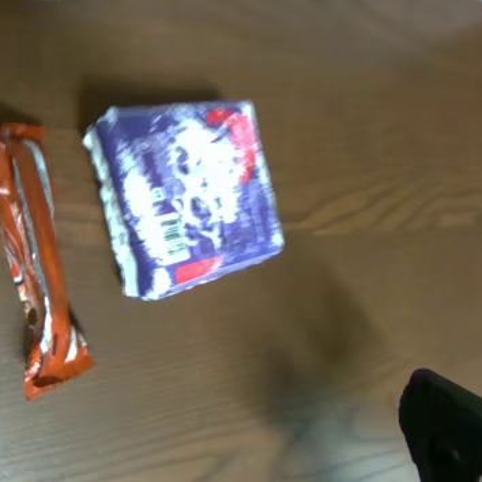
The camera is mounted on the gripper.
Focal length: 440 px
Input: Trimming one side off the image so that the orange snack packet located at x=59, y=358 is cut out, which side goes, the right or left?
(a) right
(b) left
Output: (b)
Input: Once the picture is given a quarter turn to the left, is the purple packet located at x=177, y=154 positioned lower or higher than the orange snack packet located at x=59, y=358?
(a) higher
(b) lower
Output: (a)
